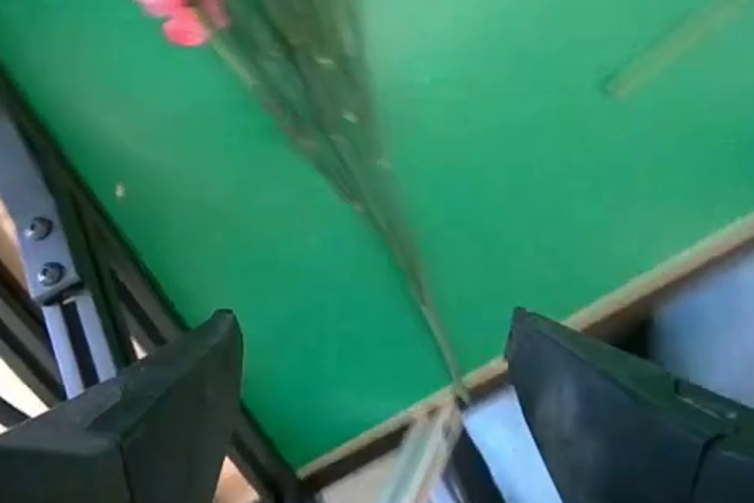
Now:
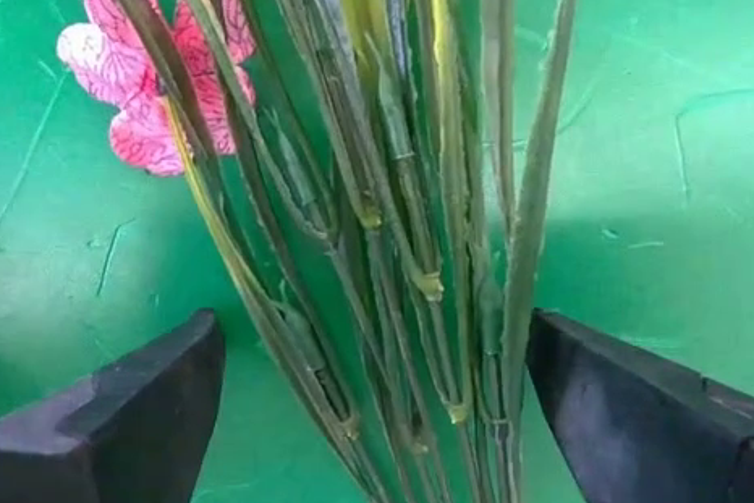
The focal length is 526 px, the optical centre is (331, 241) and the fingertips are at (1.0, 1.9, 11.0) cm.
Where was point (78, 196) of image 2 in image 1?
[157, 66]
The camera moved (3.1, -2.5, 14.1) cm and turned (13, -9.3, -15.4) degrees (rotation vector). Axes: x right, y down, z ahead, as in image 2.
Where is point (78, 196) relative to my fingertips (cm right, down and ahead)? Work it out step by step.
In image 1: (157, 66)
Lens distortion: small
Without the rotation = (157, 66) rotated by (-13, 9.3, 15.4) degrees = (286, 169)
Shift in x = 286 - 78 = 208 px
Pixels from centre = 286 - 331 = -45 px
Depth = (focal length × move right - pixels from centre × move ahead) / shift = (526 × 3.1 - (-45) × 14.1) / 208 = (1630.6 - (-634.5)) / 208 = 2265.1 / 208 = 10.9 cm
Right of the camera = (x - centre x) × depth / focal length = (78 - 331) × 10.9 / 526 = -5.2 cm
Down from the camera = (y - centre y) × depth / focal length = (196 - 241) × 10.9 / 526 = -0.9 cm
From the fingertips = (right, down, depth) - fingertips = (-5.2, -0.9, 10.9) - (1.0, 1.9, 11.0) = (-6.2, -2.8, -0.1) cm
Would closing now pinch that exact spot? no
